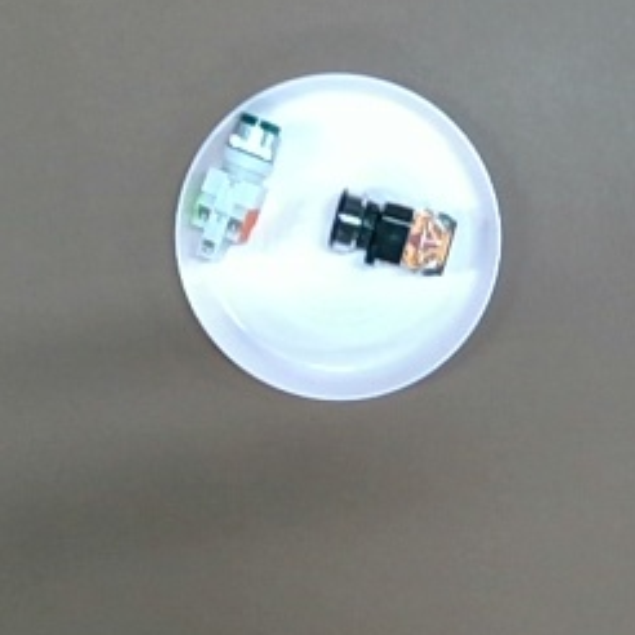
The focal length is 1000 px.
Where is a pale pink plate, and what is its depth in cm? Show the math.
Position in the image: (344, 344)
Opposite edges: (339, 73), (339, 401)
Apparent span = 401 - 73 = 328 px
Physical span: about 18.8 cm
Depth = focal length * physical span / apparent span = 1000 * 18.8 / 328 = 57.3 cm
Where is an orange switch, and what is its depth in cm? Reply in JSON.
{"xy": [396, 233], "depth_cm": 57.1}
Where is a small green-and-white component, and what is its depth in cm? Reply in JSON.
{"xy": [241, 184], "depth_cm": 54.5}
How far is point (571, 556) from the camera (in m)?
0.611
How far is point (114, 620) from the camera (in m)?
0.613
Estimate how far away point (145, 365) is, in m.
0.594
